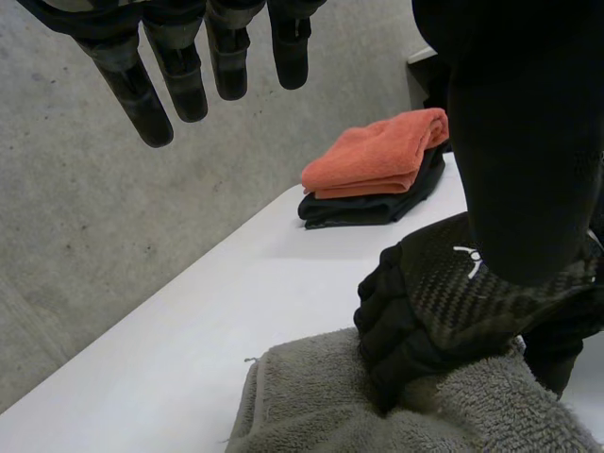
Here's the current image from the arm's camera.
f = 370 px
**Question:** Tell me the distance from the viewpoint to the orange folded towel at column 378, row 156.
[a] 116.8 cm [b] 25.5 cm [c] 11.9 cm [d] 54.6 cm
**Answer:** d

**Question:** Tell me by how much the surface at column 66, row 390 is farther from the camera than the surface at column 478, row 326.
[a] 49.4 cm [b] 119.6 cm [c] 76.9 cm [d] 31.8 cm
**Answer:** d

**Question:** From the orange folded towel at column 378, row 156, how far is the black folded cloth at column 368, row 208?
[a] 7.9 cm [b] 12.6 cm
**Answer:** a

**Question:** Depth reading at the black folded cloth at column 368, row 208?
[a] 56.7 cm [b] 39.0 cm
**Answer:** a

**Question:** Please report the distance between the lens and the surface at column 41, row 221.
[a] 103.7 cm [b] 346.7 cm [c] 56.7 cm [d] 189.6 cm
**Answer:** c

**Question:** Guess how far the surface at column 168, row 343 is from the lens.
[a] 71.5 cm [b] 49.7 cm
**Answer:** b

